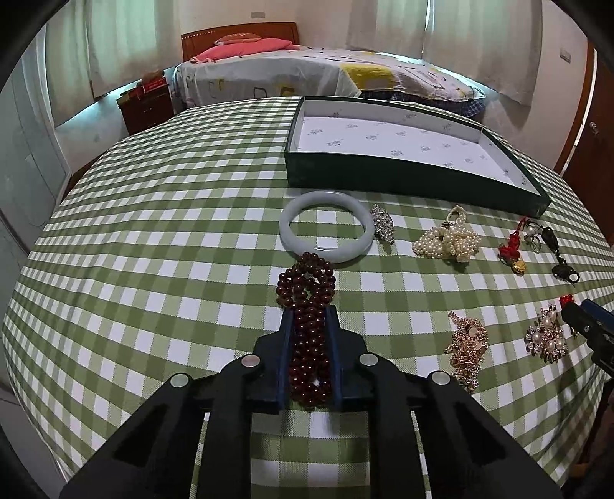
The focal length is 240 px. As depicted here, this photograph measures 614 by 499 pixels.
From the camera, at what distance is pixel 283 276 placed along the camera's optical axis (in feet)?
0.444

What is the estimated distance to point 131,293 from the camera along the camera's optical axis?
0.441 feet

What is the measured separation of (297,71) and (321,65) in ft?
0.329

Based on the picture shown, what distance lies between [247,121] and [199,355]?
1.131 feet

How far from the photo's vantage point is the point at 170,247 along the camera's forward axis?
0.161 meters

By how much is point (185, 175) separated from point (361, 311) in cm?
22.6

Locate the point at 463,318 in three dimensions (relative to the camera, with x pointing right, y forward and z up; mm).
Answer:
(100, 127, -40)

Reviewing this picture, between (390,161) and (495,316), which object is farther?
(390,161)

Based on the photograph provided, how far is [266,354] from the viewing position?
8.1cm

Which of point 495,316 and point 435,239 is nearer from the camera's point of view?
point 495,316

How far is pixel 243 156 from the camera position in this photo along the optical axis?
0.244 metres

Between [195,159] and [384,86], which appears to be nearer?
[195,159]

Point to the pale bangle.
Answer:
[325, 227]

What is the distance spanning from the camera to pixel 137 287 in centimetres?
13.8

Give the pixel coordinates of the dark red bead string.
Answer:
(309, 326)

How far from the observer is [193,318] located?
0.127m

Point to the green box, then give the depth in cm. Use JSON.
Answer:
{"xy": [403, 177], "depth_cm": 18.5}

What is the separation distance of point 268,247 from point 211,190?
9.7cm

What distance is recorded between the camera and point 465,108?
999 mm

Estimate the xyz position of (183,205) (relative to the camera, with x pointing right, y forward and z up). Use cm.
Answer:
(-11.8, 19.3, 4.8)
